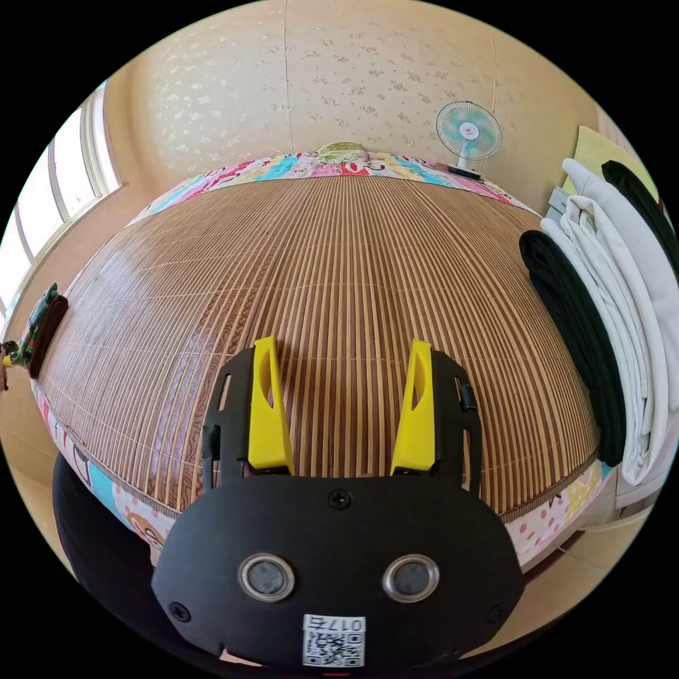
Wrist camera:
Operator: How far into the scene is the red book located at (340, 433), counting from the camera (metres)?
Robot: not in this picture
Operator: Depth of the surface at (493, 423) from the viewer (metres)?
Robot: 0.129 m
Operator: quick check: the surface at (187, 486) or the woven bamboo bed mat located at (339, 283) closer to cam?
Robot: the surface at (187, 486)
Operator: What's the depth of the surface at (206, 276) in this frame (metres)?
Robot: 0.241 m
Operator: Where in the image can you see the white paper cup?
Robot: can't see any white paper cup
